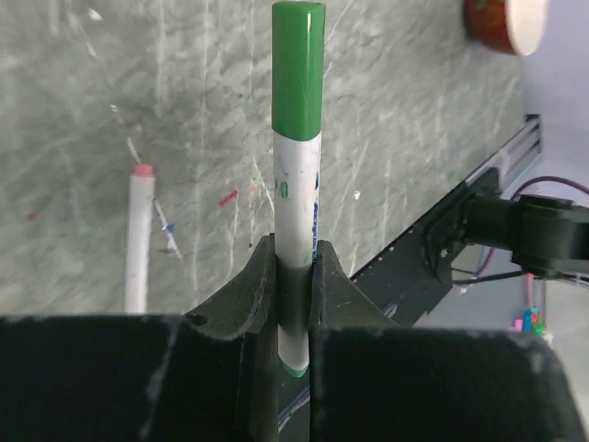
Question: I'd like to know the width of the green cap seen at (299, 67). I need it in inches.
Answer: 0.4 inches

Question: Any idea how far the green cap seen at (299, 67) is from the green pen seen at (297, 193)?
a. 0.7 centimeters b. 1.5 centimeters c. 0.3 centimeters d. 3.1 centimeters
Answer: d

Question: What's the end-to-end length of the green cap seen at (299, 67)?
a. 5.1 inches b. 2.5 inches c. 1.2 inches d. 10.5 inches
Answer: c

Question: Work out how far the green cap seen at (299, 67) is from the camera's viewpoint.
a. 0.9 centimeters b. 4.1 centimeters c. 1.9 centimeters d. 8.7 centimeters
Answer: d

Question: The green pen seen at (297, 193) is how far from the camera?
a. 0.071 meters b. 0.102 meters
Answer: b

